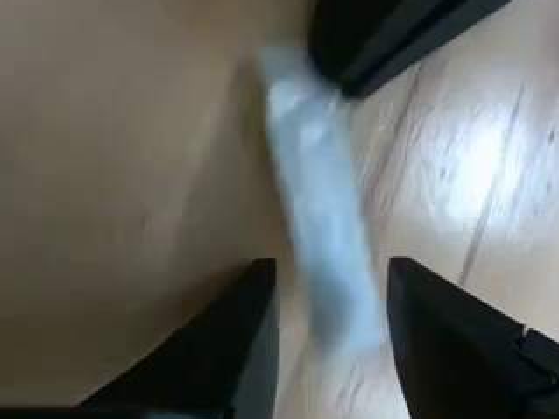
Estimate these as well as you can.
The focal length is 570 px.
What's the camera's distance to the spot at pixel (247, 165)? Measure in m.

The z-distance from the camera to the spot at pixel (247, 165) is 0.108 m.

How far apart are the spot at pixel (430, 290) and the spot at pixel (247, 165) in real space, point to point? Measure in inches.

The spot at pixel (247, 165) lies at a distance from the spot at pixel (430, 290) of about 1.6 in.

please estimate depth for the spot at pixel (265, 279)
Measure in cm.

Measured from the camera, the spot at pixel (265, 279) is 9.4 cm away.

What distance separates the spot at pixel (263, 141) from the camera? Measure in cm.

The spot at pixel (263, 141) sits 11.0 cm from the camera.

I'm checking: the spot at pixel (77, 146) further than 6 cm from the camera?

Yes

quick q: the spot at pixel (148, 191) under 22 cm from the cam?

Yes

